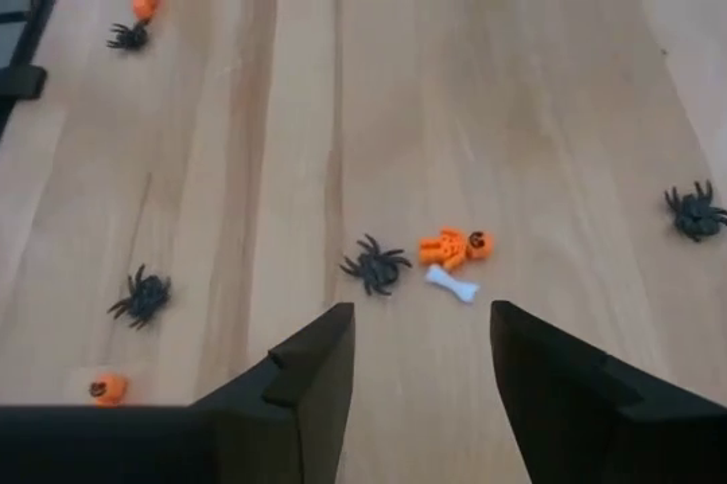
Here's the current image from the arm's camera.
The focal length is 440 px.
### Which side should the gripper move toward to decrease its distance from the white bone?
right

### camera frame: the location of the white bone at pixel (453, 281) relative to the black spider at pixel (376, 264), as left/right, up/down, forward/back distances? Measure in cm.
3.8 cm to the right, 0.8 cm down and 0.9 cm back

